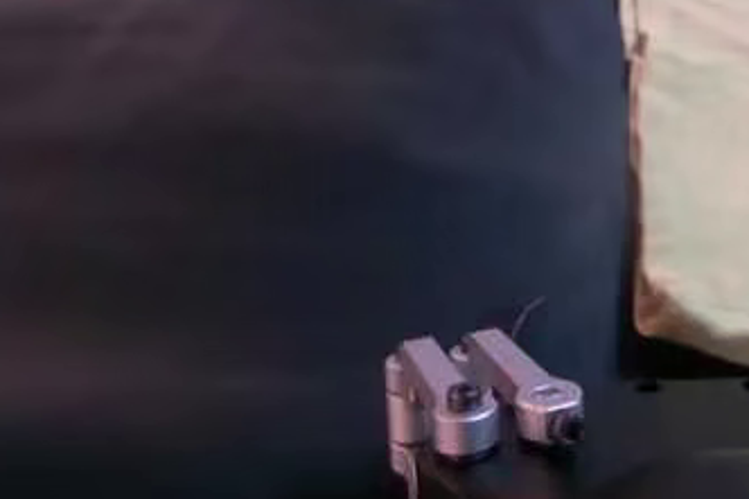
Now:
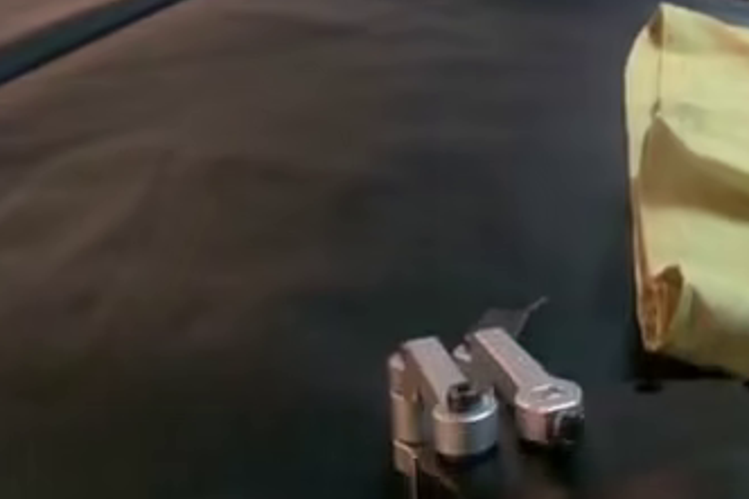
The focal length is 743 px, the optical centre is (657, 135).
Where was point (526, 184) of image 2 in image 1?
[551, 21]
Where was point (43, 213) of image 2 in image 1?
[168, 10]
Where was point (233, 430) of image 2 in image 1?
[363, 177]
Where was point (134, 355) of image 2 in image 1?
[276, 122]
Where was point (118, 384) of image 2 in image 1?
[272, 141]
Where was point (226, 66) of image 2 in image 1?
out of view
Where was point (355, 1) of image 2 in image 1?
out of view
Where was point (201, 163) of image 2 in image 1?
out of view
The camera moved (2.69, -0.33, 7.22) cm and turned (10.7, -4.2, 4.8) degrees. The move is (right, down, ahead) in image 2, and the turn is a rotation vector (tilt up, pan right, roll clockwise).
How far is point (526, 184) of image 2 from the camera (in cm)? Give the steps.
Match in image 1: (551, 21)
Lens distortion: small
With the camera's turn undone = (551, 21) rotated by (-10.7, 4.2, -4.8) degrees = (604, 168)
Disparity in x = 604 − 526 = 78 px
Pixels from centre = 604 − 657 = -53 px
Depth = (focal length × move right − pixels from centre × move ahead) ÷ disparity = (743 × 2.69 − (-53) × 7.22) ÷ 78 = (1998.67 − (-382.66)) ÷ 78 = 2381.33 ÷ 78 = 30.5 cm
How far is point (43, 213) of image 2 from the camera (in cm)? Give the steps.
Match in image 1: (168, 10)
Lens distortion: too large to triangulate
Depth ≈ 24.7 cm
